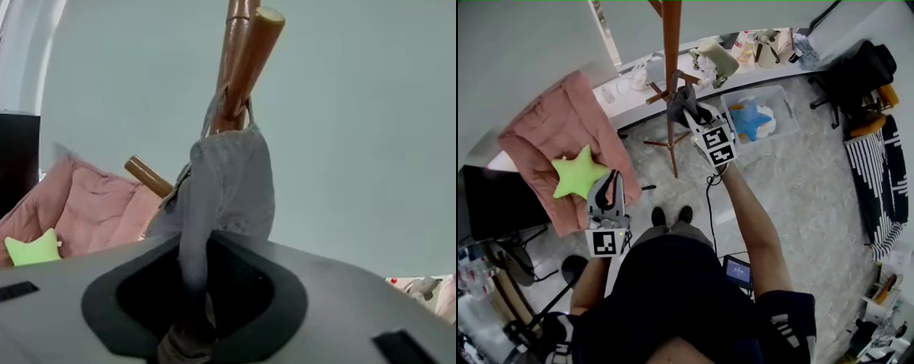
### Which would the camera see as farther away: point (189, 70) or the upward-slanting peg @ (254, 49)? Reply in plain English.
point (189, 70)

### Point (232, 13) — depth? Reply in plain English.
126 mm or so.

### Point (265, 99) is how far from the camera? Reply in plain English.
Point (265, 99) sits about 668 mm away.

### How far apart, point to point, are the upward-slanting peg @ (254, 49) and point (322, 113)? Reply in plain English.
roughly 671 mm

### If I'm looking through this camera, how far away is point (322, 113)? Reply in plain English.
About 638 mm.

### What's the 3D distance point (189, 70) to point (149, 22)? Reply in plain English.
About 425 mm apart.

